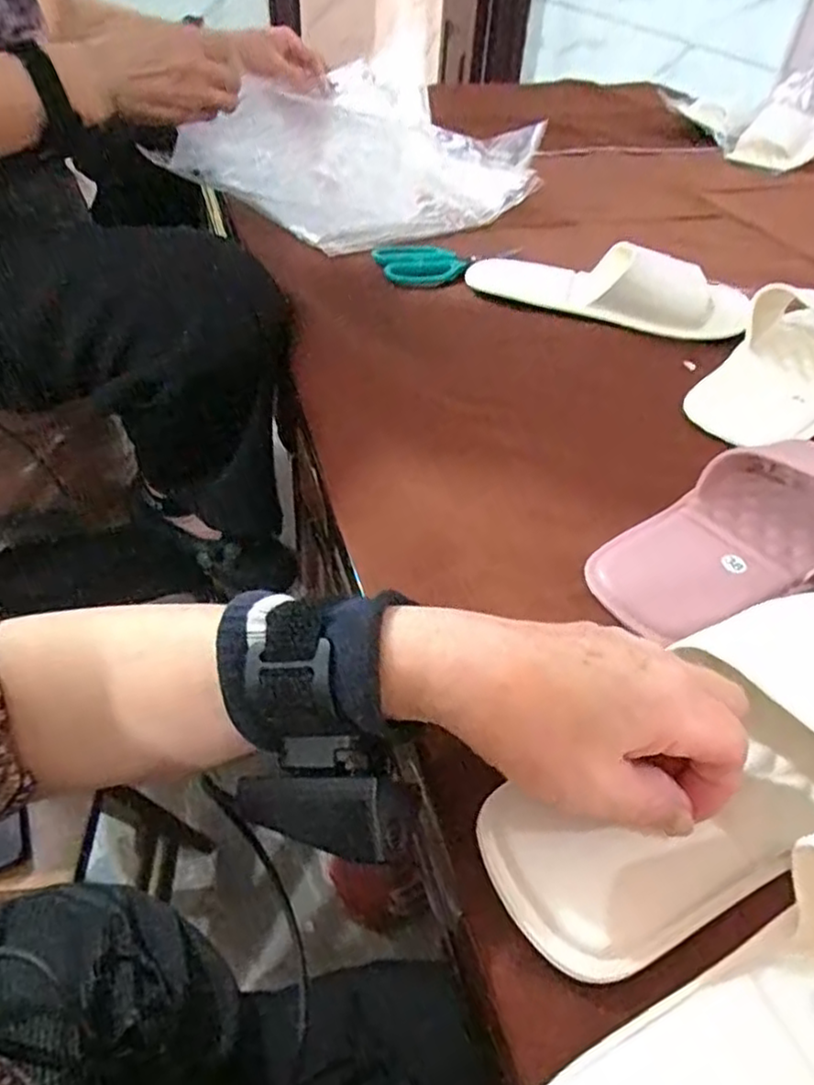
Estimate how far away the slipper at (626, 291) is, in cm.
60.2
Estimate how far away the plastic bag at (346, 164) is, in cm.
76.7
